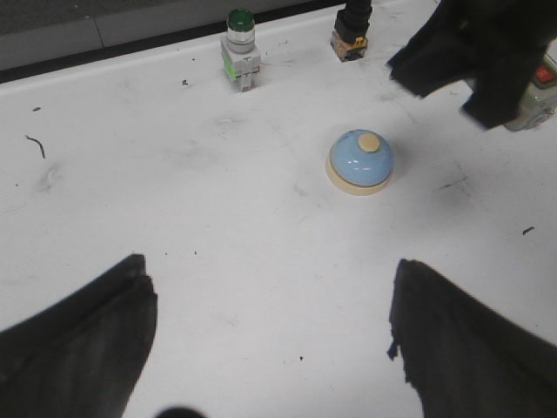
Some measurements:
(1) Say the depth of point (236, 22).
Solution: 39.2 centimeters.
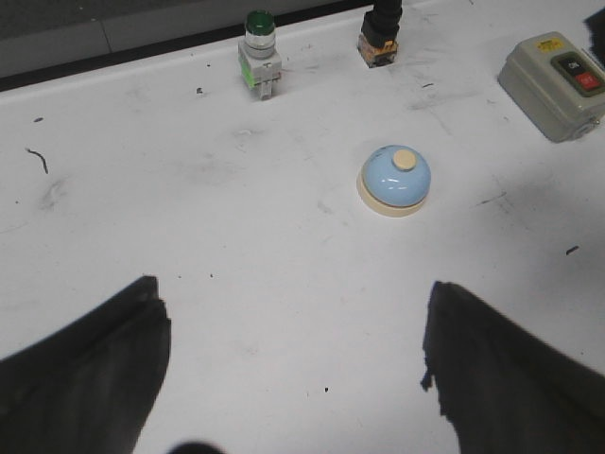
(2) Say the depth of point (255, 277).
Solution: 36.6 centimeters.
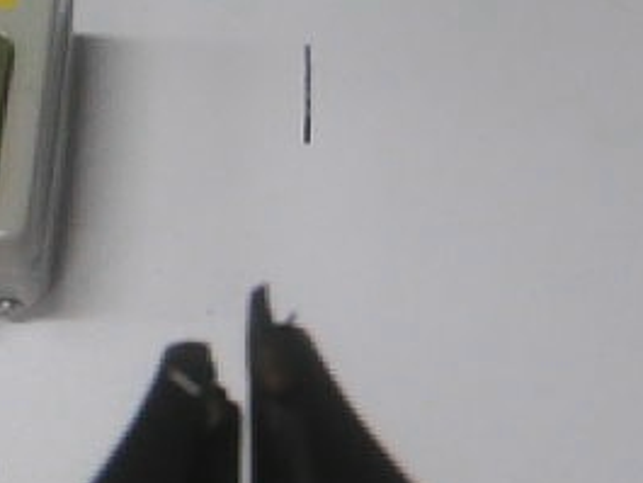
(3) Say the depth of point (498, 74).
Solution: 39.3 centimeters.
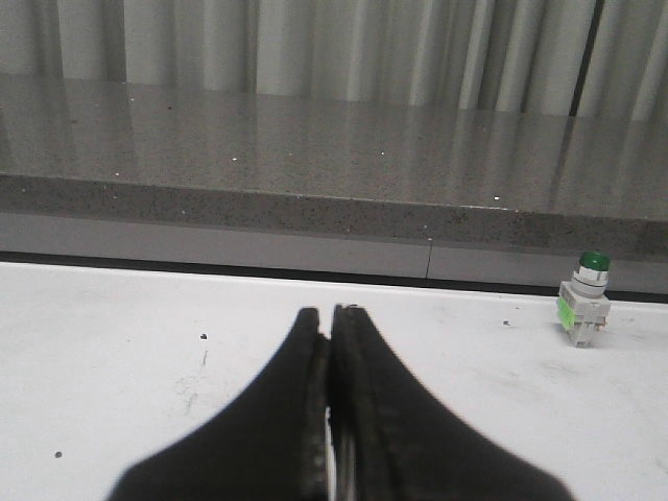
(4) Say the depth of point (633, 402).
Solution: 39.7 centimeters.
